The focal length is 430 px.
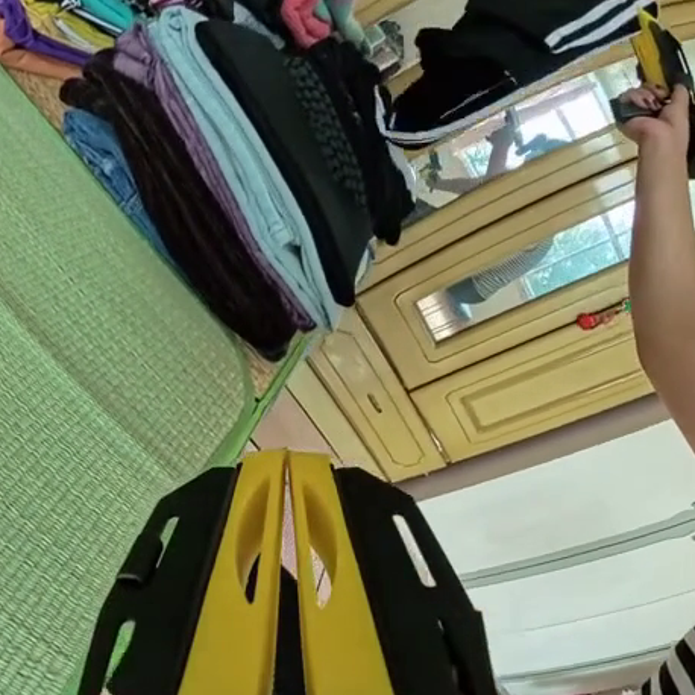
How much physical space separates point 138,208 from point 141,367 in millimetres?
204

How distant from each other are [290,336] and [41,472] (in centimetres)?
32.8

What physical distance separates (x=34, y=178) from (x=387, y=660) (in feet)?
1.616

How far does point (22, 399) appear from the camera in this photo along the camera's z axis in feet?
0.781

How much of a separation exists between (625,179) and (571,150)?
18.7 centimetres

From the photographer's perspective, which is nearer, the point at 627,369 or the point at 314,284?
the point at 314,284

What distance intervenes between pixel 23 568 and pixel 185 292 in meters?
0.340

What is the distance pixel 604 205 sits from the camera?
47.73 inches

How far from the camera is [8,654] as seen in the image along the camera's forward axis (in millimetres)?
140

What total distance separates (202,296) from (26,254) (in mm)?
206

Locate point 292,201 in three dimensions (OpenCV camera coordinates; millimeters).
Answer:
(-52, -150, 432)

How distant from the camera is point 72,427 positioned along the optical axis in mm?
261

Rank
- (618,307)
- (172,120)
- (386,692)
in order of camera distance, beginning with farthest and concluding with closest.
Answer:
(618,307)
(172,120)
(386,692)

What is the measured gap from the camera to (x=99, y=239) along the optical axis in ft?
1.285

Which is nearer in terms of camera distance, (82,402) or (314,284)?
(82,402)

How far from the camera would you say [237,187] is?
432 mm

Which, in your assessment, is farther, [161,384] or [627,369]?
[627,369]

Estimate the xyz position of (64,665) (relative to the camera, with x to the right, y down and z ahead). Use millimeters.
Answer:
(-165, 175, 163)

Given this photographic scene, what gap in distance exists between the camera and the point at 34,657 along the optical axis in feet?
0.496

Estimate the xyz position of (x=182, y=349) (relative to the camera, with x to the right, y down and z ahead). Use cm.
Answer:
(-16.3, -0.3, 41.1)

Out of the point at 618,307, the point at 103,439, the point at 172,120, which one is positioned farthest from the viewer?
the point at 618,307

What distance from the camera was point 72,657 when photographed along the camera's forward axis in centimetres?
17.0

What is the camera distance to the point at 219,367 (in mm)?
446
